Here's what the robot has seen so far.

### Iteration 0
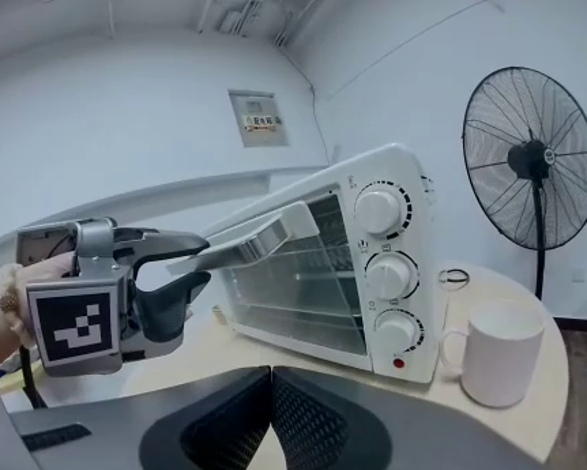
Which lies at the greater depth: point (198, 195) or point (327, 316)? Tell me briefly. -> Point (198, 195) is farther.
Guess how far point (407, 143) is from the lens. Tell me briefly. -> Close to 1.33 m.
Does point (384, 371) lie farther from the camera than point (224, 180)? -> No.

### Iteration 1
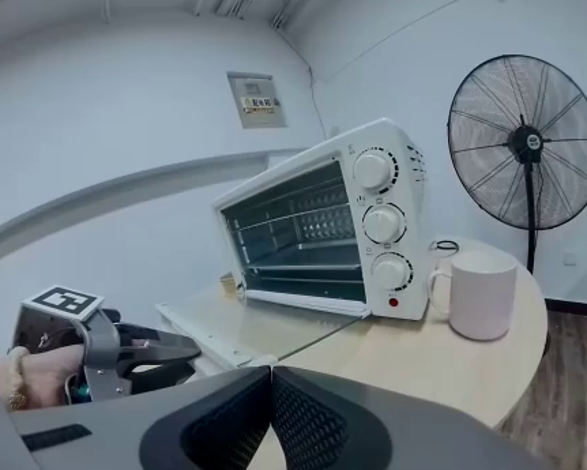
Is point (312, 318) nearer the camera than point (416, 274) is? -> No.
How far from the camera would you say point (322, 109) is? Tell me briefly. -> It's about 1.81 m away.
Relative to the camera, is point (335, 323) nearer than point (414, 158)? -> No.
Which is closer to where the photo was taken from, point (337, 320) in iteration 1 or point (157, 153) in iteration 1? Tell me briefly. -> Going with point (337, 320) in iteration 1.
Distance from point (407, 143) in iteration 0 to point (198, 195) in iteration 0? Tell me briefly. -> It's about 1.48 m.
